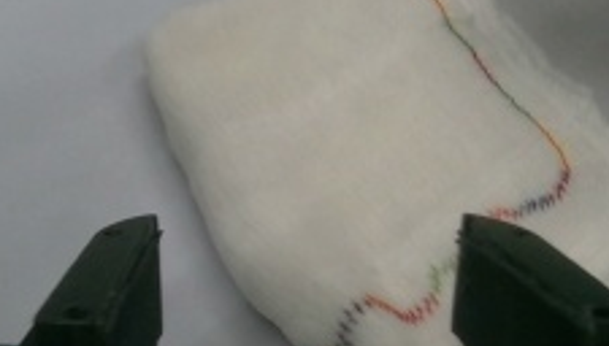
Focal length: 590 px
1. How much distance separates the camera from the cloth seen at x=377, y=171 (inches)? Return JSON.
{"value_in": 6.4}
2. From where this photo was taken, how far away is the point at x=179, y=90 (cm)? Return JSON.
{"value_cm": 16.5}
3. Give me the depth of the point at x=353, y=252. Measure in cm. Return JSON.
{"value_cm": 14.7}
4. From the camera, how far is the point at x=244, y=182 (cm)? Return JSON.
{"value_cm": 15.2}
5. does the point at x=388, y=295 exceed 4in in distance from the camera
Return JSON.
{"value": true}
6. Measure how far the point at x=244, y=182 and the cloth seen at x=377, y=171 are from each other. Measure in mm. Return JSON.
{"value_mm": 37}
